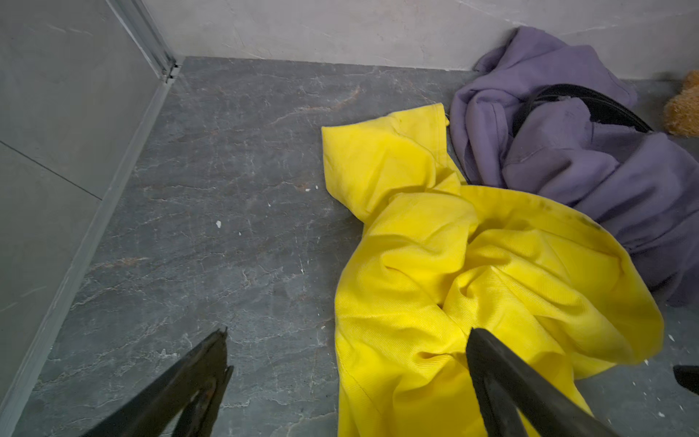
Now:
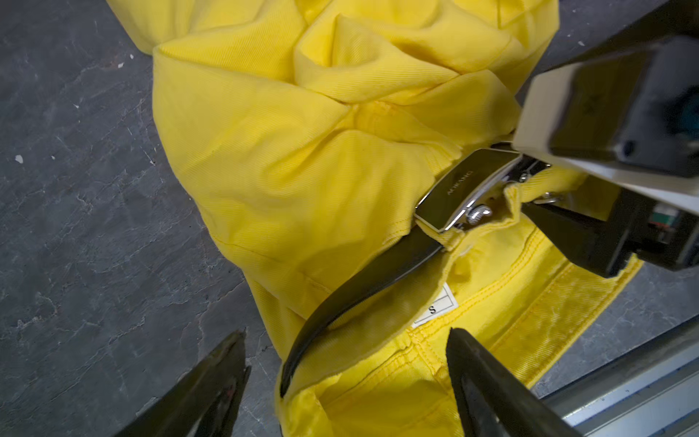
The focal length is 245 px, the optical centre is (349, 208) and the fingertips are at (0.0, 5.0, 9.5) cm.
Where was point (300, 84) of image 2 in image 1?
[448, 312]
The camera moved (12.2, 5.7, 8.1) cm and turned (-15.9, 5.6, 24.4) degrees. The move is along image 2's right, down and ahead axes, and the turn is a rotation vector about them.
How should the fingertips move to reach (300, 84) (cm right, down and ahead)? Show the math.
Same point in image 1: (448, 312)
Lens distortion: small
With the camera's turn undone = (448, 312) rotated by (15.9, -5.6, -24.4) degrees = (435, 198)
Shift in x = 435 − 300 = 135 px
Pixels from centre = 435 − 349 = 86 px
Depth = (focal length × move right − pixels from centre × move ahead) ÷ shift = (245 × 12.2 − 86 × 8.1) ÷ 135 = (2989 − 696.6) ÷ 135 = 2292.4 ÷ 135 = 17.0 cm
Right of the camera ≈ -3.4 cm
Down from the camera ≈ -8.1 cm
From the fingertips = (right, down, depth) − fingertips = (-3.4, -8.1, 17.0) − (0.0, 5.0, 9.5) = (-3.4, -13.1, 7.5) cm
Between the fingers? no
